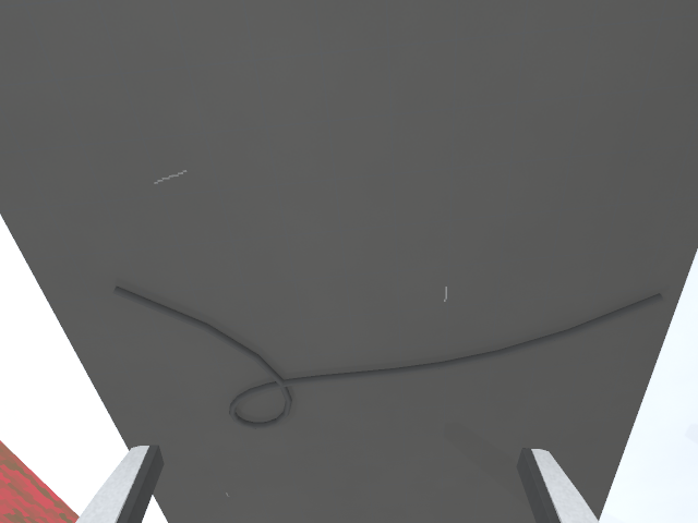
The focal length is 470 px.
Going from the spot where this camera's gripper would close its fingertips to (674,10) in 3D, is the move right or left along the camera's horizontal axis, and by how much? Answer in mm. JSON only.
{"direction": "right", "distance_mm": 103}

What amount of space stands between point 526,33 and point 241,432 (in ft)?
0.72

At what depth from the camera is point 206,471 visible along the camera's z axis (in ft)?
0.86

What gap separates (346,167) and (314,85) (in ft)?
0.10

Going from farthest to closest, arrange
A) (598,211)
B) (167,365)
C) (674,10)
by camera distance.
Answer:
(167,365) > (598,211) > (674,10)

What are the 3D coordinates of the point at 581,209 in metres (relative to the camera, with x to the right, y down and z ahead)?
(0.090, -0.020, 0.182)

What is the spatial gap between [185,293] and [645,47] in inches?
7.44

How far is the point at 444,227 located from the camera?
0.18 m

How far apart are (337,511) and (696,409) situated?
209mm

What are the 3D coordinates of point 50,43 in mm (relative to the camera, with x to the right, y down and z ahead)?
(-92, -68, 145)

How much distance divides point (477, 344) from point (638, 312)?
0.07 meters

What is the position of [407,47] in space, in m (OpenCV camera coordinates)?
(0.019, -0.068, 0.149)

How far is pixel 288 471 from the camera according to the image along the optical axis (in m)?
0.27

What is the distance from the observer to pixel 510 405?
241 mm

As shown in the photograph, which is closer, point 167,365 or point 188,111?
point 188,111

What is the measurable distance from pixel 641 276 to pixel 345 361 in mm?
134

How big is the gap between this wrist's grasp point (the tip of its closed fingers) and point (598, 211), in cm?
13.5

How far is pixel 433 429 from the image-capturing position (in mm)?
249

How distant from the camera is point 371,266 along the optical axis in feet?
0.63

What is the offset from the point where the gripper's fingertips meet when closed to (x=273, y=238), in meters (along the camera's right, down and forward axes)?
(-0.028, -0.059, 0.063)

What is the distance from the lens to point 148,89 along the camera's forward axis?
15.3 centimetres

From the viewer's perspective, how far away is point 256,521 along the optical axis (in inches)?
11.45

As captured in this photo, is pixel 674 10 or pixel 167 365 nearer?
pixel 674 10

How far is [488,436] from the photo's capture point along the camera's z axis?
25.4 cm

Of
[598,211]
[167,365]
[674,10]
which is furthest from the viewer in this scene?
[167,365]
